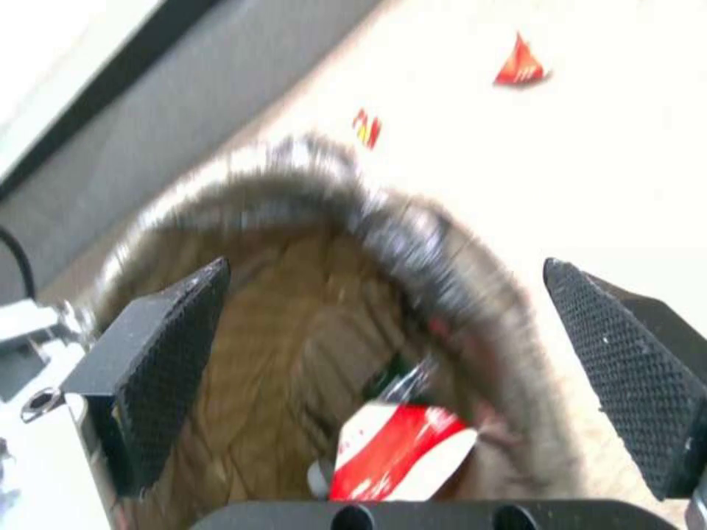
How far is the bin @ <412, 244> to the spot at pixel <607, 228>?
Approx. 44.0cm

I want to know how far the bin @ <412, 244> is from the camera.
Approx. 24.9cm

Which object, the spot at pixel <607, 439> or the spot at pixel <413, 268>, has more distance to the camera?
The spot at pixel <607, 439>

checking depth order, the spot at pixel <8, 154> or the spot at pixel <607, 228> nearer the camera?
The spot at pixel <607, 228>

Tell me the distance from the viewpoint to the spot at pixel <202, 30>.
Approx. 73.4cm

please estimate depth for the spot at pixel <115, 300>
Approx. 21.2cm

